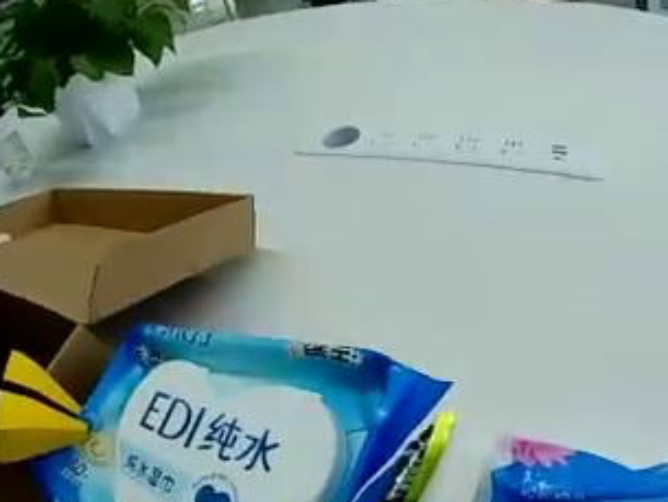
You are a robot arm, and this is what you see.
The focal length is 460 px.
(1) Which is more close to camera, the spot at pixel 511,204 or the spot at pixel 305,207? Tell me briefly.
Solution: The spot at pixel 511,204, I think.
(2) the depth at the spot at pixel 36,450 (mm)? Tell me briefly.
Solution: It's about 155 mm away.
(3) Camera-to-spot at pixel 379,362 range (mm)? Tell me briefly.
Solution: 137 mm.
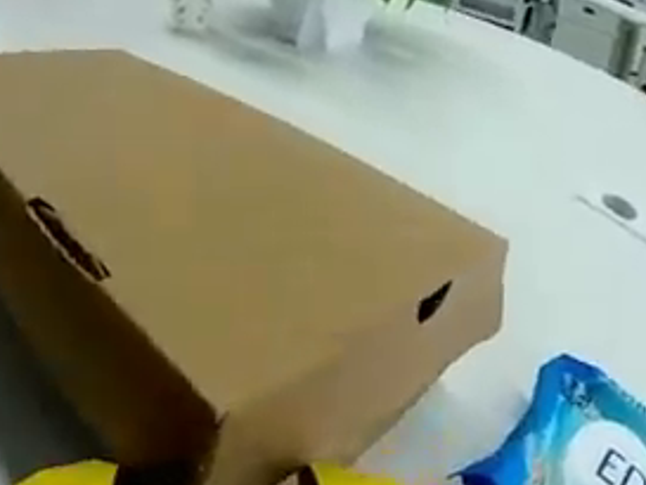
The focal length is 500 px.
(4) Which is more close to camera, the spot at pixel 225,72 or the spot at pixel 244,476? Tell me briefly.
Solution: The spot at pixel 244,476, I think.
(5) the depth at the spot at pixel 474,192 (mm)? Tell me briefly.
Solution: It's about 409 mm away.
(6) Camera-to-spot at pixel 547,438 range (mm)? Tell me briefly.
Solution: 188 mm.
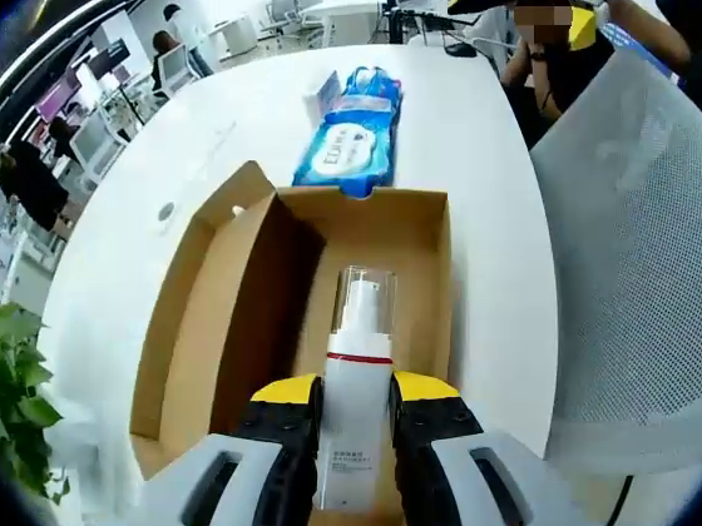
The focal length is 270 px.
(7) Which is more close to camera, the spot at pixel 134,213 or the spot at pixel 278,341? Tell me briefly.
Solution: The spot at pixel 278,341, I think.
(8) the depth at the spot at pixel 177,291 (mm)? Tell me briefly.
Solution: It's about 275 mm away.
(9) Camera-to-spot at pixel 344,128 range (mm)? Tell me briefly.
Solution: 349 mm.
